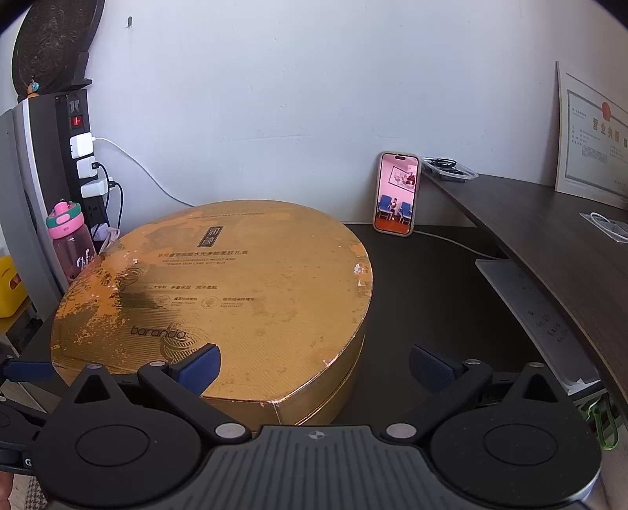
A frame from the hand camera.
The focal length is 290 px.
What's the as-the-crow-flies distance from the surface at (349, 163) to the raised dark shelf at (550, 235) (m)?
Around 0.384 m.
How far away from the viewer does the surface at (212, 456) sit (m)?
Around 0.047 m.
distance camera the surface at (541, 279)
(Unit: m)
Around 0.196 m.
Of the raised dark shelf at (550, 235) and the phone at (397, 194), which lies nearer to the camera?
The raised dark shelf.
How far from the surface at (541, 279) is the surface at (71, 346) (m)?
Around 0.422 m.
